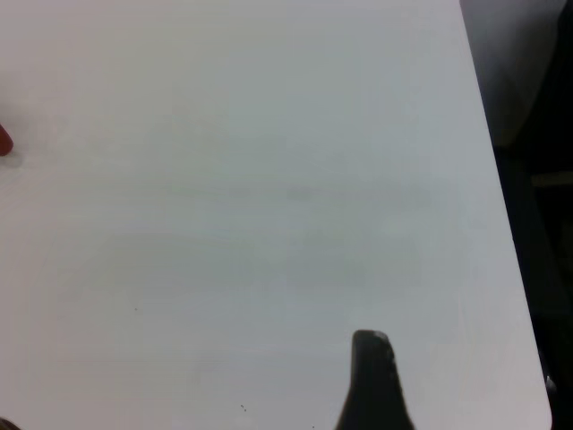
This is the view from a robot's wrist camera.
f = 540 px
farther from lens, the surface at (501,165) or the surface at (143,317) ... The surface at (501,165)
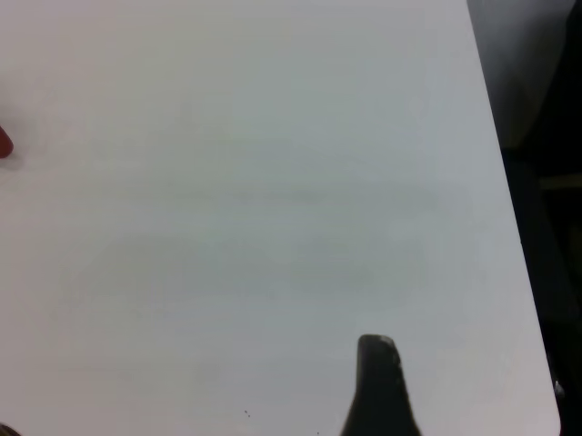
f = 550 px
farther from lens, the surface at (295,133) or the surface at (530,79) ... The surface at (530,79)
